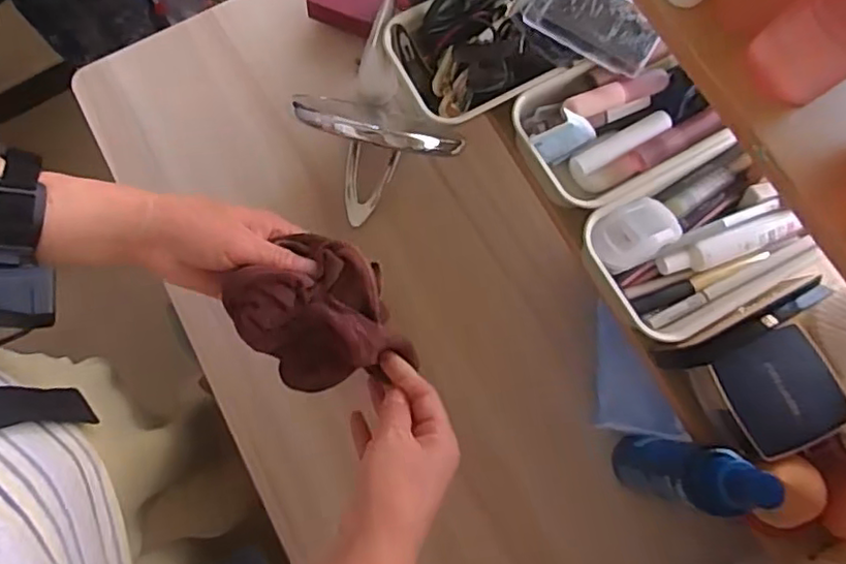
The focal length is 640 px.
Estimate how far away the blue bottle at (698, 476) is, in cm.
42.9
